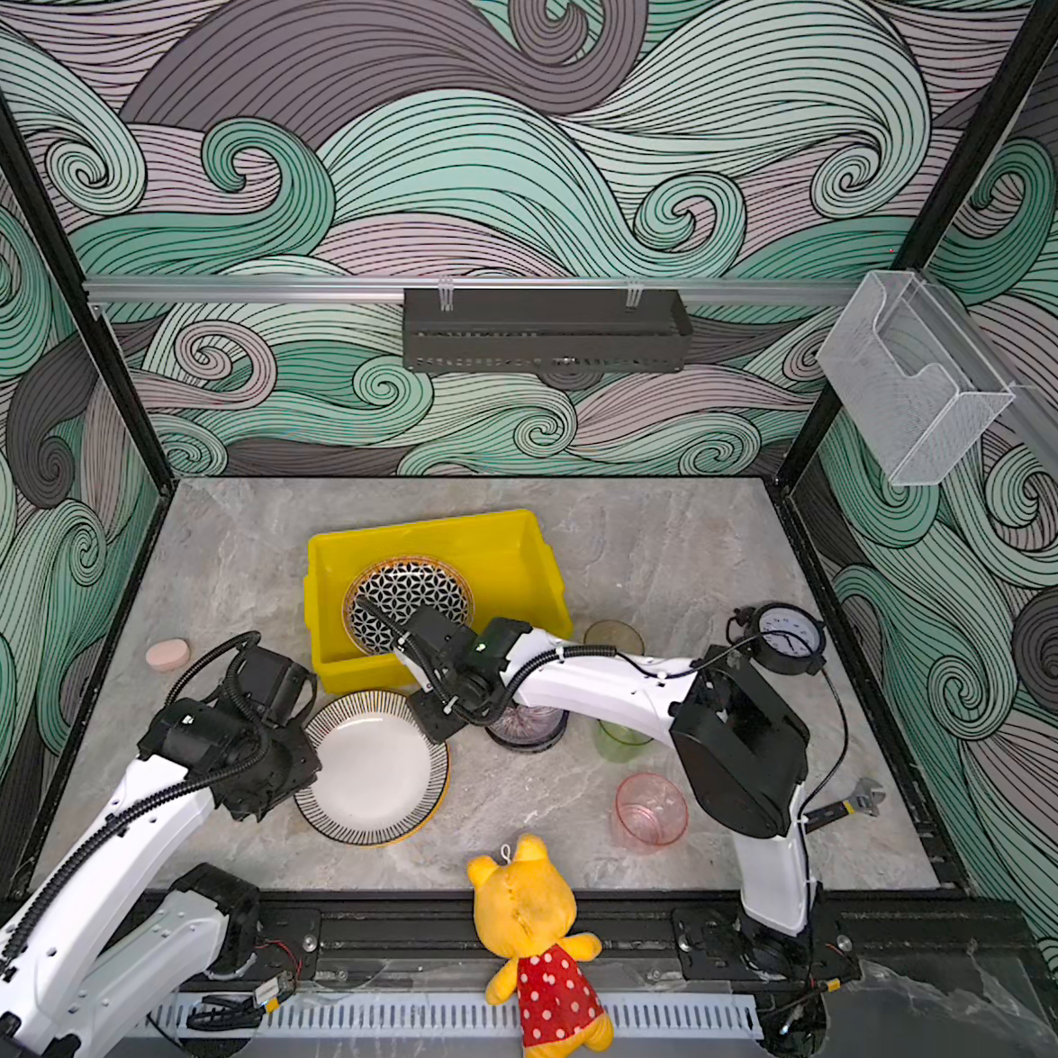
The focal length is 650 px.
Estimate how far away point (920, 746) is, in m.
0.933
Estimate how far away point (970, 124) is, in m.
0.808
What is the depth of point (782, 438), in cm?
120.5
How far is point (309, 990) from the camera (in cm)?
72.2
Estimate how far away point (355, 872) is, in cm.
80.9
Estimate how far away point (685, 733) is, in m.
0.482
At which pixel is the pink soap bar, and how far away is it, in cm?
(158, 657), 97.9 cm
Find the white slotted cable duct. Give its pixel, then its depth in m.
(682, 1016), 0.712 m
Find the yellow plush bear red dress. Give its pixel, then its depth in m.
(526, 909), 0.703 m
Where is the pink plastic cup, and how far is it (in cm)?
(648, 817), 83.7 cm
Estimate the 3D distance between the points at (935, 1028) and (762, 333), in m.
0.917
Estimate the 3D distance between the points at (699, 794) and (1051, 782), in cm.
53.2
